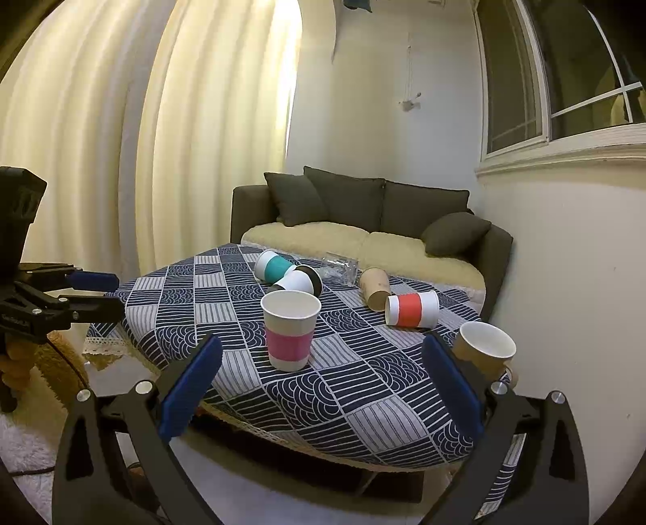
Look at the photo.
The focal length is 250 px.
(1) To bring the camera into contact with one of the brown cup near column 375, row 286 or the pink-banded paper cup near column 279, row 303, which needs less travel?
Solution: The pink-banded paper cup.
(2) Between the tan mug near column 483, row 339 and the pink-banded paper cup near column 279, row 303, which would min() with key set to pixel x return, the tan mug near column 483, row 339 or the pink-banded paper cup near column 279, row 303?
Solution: The pink-banded paper cup.
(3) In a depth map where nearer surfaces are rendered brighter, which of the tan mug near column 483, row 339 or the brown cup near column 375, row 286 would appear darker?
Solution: The brown cup.
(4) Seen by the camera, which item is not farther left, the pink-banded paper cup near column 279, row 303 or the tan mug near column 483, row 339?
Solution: The tan mug.
